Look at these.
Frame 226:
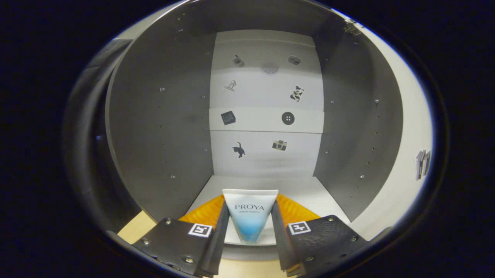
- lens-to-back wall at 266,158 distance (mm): 378
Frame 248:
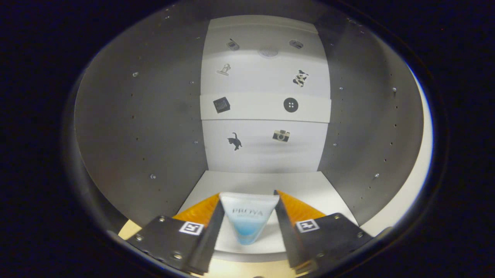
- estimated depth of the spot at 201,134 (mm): 312
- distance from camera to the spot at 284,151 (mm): 331
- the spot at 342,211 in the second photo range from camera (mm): 161
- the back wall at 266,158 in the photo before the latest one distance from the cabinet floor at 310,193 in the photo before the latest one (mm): 172
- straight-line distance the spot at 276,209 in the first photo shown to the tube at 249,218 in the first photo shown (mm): 33
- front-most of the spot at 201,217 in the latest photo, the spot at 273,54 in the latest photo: spot at 201,217 in the latest photo
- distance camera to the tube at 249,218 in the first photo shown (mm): 115
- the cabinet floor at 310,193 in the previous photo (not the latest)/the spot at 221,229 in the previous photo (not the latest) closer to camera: spot at 221,229 in the previous photo (not the latest)
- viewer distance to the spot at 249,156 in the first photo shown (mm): 379
